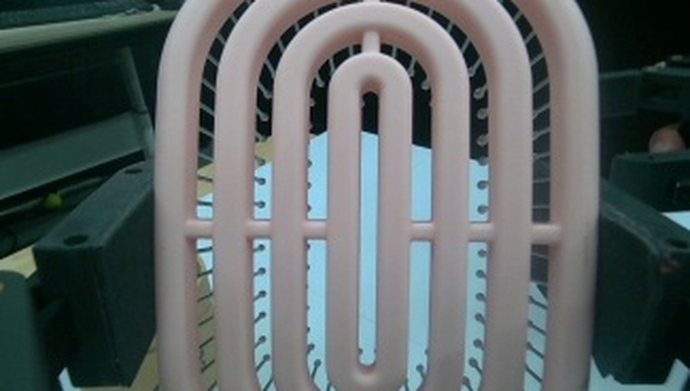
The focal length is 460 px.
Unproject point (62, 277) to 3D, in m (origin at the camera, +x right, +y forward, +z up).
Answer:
(-0.043, 0.068, -0.013)

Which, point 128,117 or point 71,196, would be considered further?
point 71,196

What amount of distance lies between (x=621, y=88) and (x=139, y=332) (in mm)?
269

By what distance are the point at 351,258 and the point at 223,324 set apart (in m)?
0.026

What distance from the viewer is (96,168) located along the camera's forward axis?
73.77 inches

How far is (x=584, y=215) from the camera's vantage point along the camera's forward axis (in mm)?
81

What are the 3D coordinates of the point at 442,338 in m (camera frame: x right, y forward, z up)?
(0.017, 0.079, -0.025)

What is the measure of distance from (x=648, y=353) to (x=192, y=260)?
0.260 ft

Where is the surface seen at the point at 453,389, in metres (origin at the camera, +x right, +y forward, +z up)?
(0.019, 0.079, -0.034)

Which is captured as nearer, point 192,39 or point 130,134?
point 192,39

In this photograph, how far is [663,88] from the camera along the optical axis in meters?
0.244

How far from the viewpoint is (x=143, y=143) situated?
5.733 feet

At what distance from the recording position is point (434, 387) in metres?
0.079

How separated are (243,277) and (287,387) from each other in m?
0.021

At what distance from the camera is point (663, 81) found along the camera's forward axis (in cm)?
24.4

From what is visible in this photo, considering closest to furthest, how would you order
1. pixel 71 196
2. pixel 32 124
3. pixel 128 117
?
pixel 32 124
pixel 128 117
pixel 71 196

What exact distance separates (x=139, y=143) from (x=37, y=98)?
0.370m

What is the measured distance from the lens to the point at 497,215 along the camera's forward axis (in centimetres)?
8.0

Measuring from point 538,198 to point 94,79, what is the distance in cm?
182.0

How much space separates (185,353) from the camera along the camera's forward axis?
0.083 meters

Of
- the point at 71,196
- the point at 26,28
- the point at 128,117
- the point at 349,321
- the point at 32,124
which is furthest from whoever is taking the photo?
the point at 71,196

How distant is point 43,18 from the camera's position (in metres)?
1.280

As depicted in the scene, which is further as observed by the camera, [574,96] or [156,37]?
[156,37]
